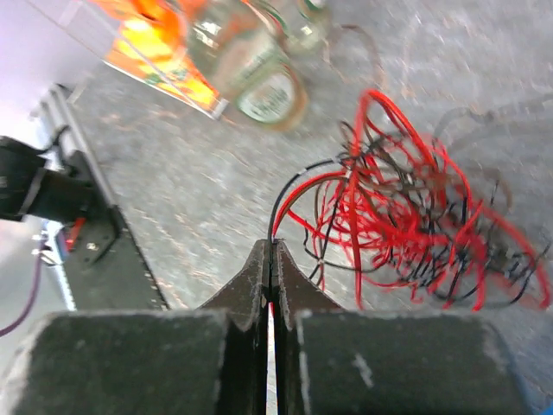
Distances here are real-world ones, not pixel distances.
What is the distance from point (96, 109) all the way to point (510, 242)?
576 millimetres

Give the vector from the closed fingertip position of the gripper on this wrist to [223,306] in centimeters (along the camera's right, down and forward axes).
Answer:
(-1.0, 0.5, -6.9)

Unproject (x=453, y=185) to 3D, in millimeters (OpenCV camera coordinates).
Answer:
(133, -17, 250)

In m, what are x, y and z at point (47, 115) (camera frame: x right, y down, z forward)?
(-0.420, -0.171, 0.616)

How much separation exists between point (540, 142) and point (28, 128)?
77.7cm

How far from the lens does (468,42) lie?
27.9 centimetres

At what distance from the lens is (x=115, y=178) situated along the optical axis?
0.46 metres

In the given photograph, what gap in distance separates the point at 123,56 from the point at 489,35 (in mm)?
498

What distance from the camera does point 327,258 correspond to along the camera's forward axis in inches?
11.21

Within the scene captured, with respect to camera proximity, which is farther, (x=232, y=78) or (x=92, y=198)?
(x=92, y=198)

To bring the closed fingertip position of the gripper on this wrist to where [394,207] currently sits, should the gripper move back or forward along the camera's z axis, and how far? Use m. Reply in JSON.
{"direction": "forward", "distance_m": 0.113}

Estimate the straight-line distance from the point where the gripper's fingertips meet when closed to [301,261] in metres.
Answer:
0.15

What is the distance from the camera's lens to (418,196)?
257 millimetres

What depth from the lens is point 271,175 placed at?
33.7 centimetres

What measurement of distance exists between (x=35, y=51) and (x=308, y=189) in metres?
0.58

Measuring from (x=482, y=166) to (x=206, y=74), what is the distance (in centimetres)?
22.3

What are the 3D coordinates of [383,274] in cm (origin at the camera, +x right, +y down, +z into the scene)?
(8.3, 5.1, 26.0)

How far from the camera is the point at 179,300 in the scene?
34.8 cm

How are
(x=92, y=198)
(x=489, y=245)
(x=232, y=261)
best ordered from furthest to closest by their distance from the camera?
1. (x=92, y=198)
2. (x=232, y=261)
3. (x=489, y=245)

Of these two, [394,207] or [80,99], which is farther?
[80,99]

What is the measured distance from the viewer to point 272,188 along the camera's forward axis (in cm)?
33.2

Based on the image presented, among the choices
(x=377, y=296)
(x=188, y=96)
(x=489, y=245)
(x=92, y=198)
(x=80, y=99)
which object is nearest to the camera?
(x=489, y=245)

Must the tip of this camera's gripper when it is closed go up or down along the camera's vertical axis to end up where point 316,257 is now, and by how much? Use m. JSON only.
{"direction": "down", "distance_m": 0.024}

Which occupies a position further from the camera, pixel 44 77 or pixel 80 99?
pixel 44 77

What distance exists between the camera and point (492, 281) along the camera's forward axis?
22.5 centimetres

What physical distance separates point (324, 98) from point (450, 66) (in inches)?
4.41

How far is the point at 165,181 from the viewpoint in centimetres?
41.0
